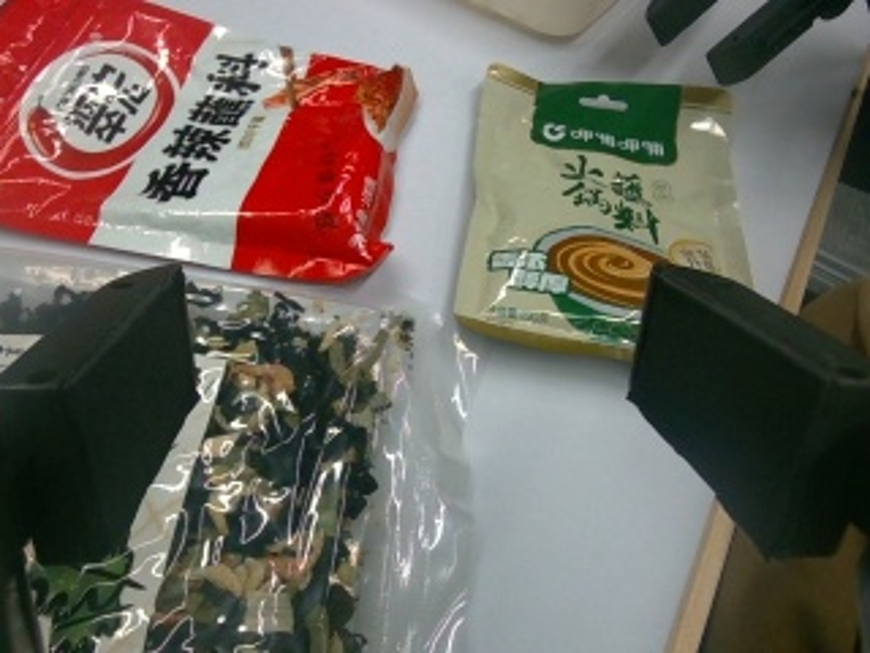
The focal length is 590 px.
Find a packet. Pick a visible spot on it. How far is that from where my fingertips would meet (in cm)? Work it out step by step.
Where the fingertips would meet: at (403, 301), depth ≈ 10.8 cm
Packet: at (604, 180), depth ≈ 28.2 cm
Forward = object depth - fingertip depth = 28.2 - 10.8 = 17.4 cm
Right of the fingertips ≈ 10.4 cm
Down from the fingertips ≈ -6.5 cm
Straight-line distance = sqrt(forward^2 + right^2 + down^2) = sqrt(17.4^2 + 10.4^2 + (-6.5)^2) = 21.3 cm
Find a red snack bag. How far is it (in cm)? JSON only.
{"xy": [99, 123], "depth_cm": 27.2}
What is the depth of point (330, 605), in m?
0.155
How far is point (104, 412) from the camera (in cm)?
7.5
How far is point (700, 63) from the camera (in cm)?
36.7
